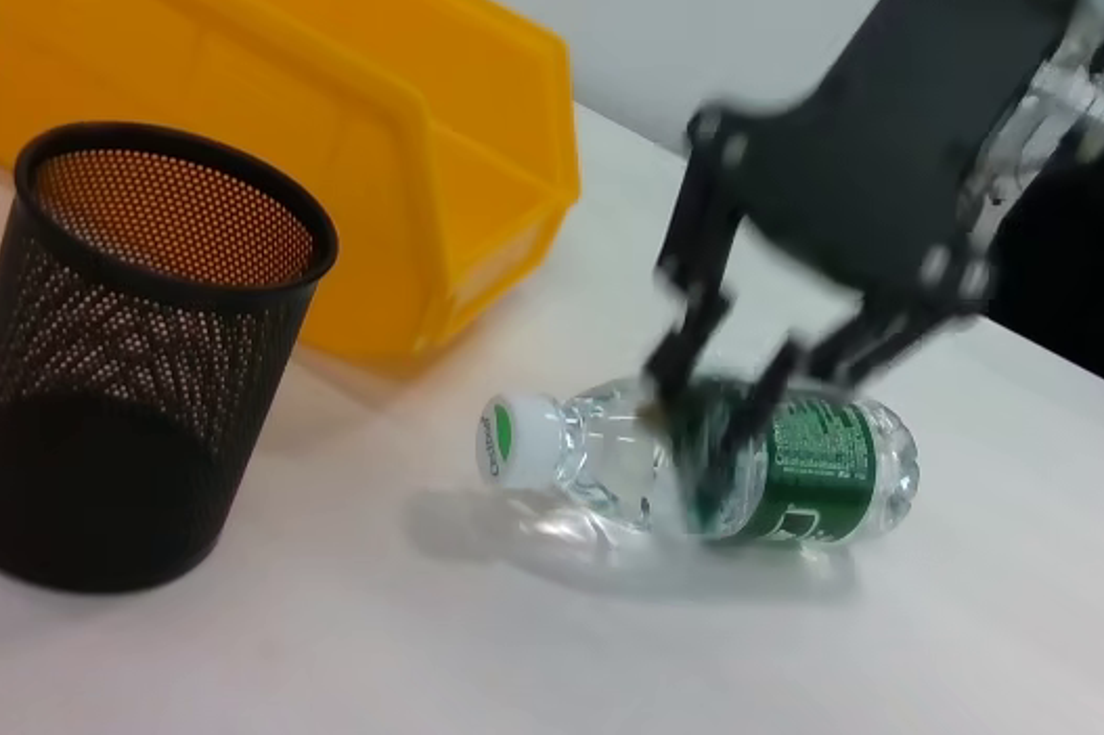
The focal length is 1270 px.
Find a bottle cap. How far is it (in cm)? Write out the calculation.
Location: (520, 432)
Edge pixels: (519, 394), (519, 488)
Size in the image = 488 - 394 = 94 px
Real size ≈ 3.1 cm
Depth = focal length × real size / size in the image = 1270 × 3.1 / 94 = 41.9 cm
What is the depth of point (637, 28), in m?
0.856
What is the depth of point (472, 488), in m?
0.450
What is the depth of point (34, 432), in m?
0.325
